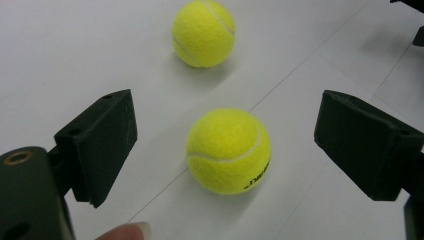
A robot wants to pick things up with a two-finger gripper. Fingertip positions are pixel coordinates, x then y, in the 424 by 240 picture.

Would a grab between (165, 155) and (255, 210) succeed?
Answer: No

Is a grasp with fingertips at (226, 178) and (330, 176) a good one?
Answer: No

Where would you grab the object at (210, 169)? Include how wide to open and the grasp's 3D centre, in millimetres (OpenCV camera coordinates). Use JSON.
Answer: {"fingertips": [[180, 125], [273, 185]], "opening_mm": 85, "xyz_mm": [11, 27, 169]}

